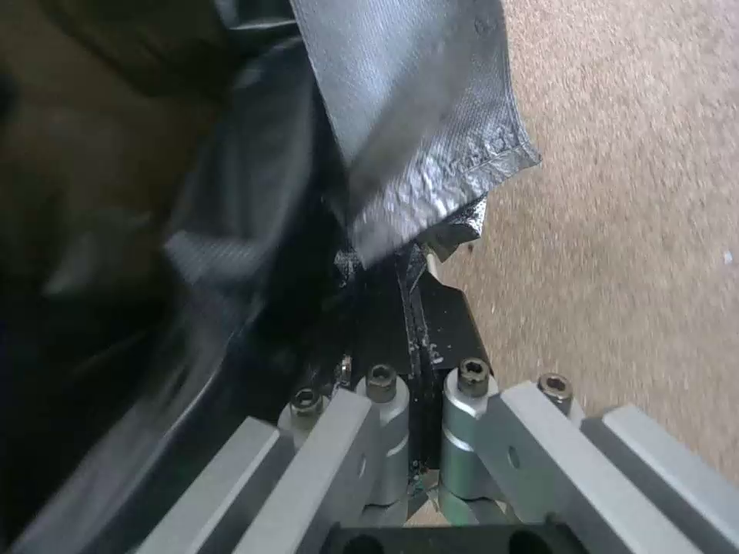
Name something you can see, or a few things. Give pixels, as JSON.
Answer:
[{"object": "trash bag", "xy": [416, 130]}]

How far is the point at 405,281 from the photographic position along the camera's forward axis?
12.4 centimetres

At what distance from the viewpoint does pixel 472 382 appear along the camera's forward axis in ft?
0.295

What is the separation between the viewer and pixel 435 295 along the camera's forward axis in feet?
0.396
